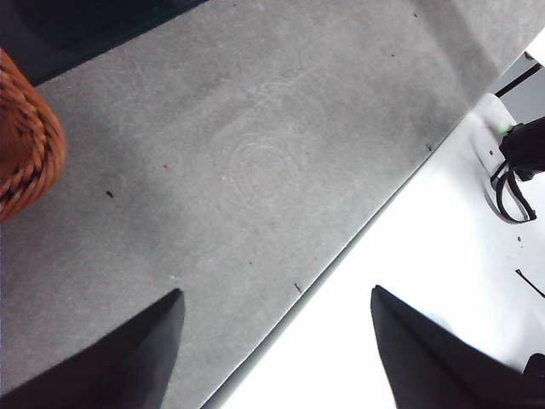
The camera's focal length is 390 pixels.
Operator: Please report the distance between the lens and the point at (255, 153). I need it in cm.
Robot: 32.3 cm
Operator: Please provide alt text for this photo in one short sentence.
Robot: A gripper's dark fingers above adjoining grey and white surfaces, with part of a woven brown object at the left.
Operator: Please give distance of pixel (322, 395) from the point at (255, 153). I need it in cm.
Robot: 20.2 cm
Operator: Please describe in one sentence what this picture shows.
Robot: The picture shows a grey, lightly marked surface beside a white one, with part of a brown woven object at the left, a dark object at the upper left, a black object with a looped cable at the right, and two dark gripper fingers at the bottom.
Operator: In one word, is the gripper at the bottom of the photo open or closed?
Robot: Open.
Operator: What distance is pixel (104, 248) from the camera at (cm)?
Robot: 25.8 cm
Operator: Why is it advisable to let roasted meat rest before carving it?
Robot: Resting helps the meat retain its juices when it is carved.
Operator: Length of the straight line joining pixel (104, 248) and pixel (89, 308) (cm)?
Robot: 3.9 cm
